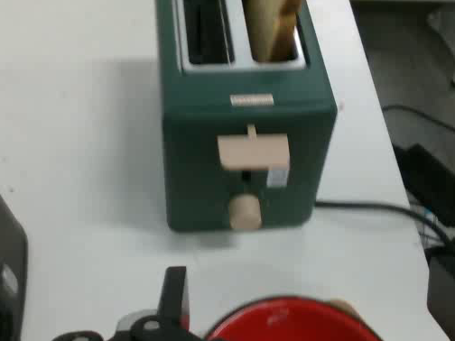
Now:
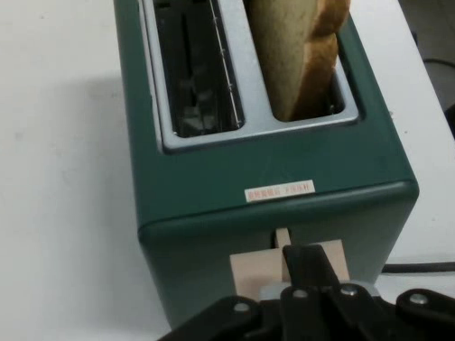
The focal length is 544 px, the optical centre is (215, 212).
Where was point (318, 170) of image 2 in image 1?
[277, 91]
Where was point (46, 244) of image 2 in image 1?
[79, 167]
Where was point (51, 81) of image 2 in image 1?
[91, 59]
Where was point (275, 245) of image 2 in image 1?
[247, 134]
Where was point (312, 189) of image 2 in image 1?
[272, 102]
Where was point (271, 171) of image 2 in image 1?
[248, 89]
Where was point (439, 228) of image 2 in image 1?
[368, 182]
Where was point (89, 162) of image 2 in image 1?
[116, 116]
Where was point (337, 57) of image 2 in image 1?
[295, 27]
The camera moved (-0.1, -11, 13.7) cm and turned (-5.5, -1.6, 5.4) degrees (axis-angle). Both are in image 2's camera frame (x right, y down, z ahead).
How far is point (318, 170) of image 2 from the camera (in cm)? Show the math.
In image 1: (277, 91)
Lens distortion: small
With the camera's turn undone = (277, 91) rotated by (5.5, 1.6, -5.4) degrees = (280, 28)
Parallax in y = 28 - 170 = -142 px
Pixels from centre = 28 - 212 = -184 px
Depth = (focal length * move down - pixels from centre * move ahead) / parallax = (544 * (-11) - (-184) * 13.7) / (-142) = (-5984 - (-2520.8)) / (-142) = -3463.2 / (-142) = 24.4 cm
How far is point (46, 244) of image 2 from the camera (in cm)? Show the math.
In image 1: (79, 167)
Lens distortion: small
With the camera's turn undone = (79, 167) rotated by (5.5, 1.6, -5.4) degrees = (87, 127)
Parallax in y = 127 - 244 = -117 px
Pixels from centre = 127 - 212 = -85 px
Depth = (focal length * move down - pixels from centre * move ahead) / parallax = (544 * (-11) - (-85) * 13.7) / (-117) = (-5984 - (-1164.5)) / (-117) = -4819.5 / (-117) = 41.2 cm
